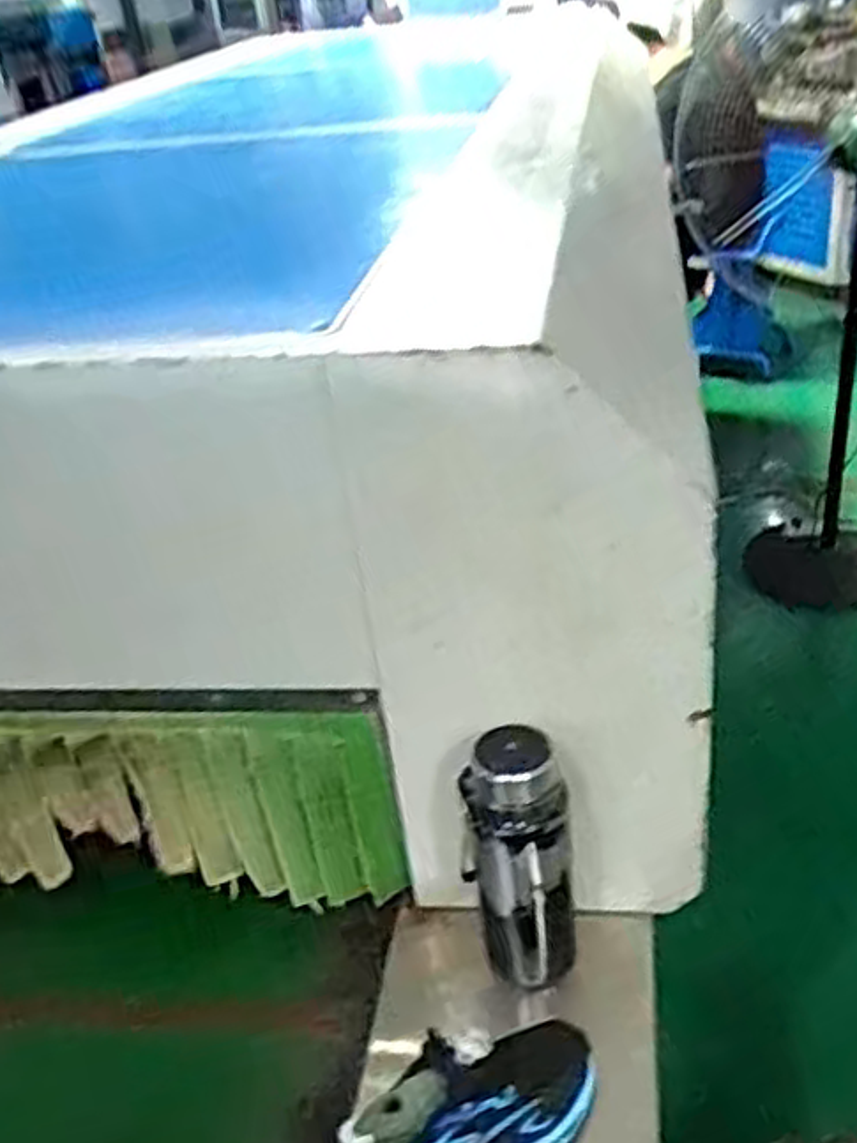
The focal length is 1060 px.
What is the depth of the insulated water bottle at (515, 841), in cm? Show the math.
Endpoints: (508, 724), (523, 992)
Real size ≈ 22.7 cm
Size in the image = √((523 - 508)² + (992 - 724)²) = 268 px
Distance = focal length × real size / size in the image = 1060 × 22.7 / 268 = 89.8 cm
